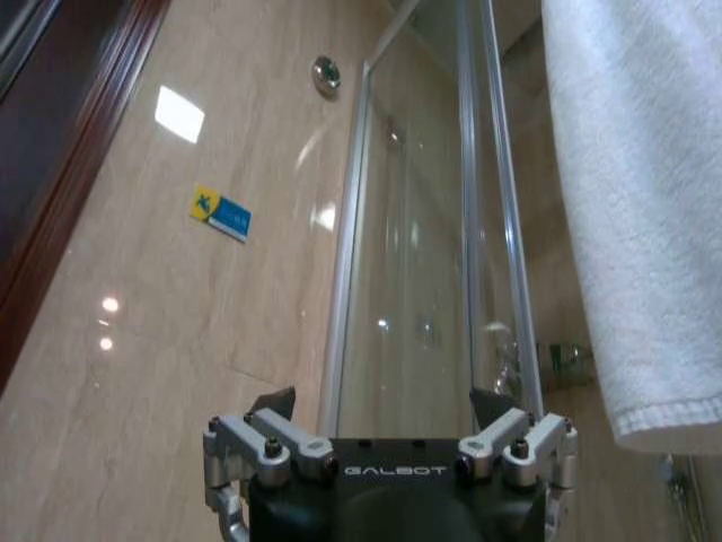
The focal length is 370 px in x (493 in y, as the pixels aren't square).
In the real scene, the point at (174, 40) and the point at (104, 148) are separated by 27 cm, point to point.
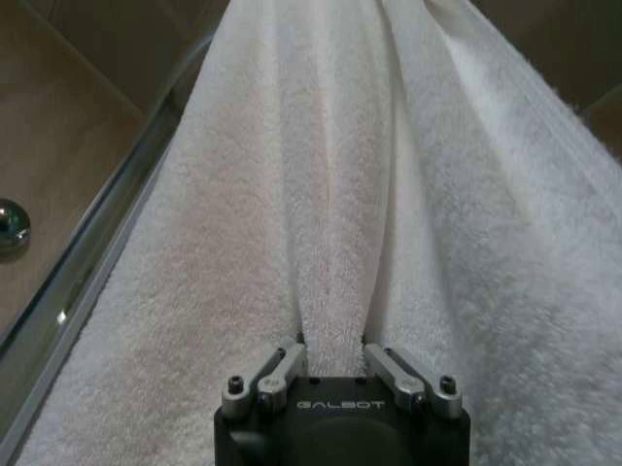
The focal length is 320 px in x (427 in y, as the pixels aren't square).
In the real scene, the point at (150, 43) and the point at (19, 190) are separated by 41 cm, point to point.
